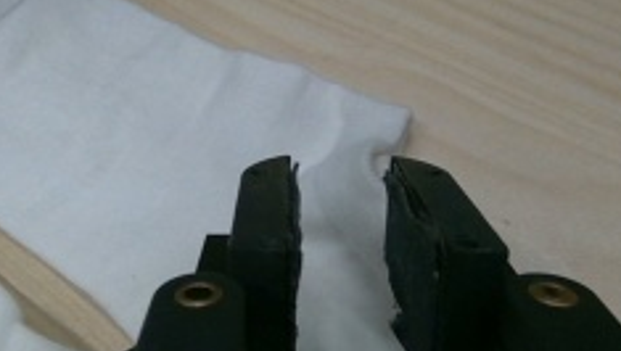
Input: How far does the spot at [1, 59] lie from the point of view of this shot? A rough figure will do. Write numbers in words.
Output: eighteen centimetres
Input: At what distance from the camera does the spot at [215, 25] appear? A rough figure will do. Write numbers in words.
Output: eighteen centimetres
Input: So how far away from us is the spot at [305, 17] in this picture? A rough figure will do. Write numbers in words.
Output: eighteen centimetres
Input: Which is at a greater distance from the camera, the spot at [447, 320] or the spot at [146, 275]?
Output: the spot at [146, 275]
